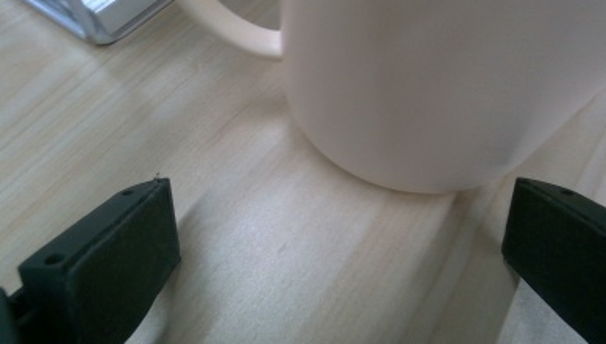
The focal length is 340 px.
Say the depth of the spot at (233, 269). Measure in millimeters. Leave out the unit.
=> 94
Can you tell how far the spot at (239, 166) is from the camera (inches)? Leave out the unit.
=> 4.3
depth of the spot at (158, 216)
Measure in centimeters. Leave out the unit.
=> 7.5
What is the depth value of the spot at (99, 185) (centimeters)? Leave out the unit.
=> 10.5
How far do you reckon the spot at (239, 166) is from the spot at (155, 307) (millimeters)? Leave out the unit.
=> 46
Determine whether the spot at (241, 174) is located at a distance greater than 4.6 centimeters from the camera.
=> Yes.
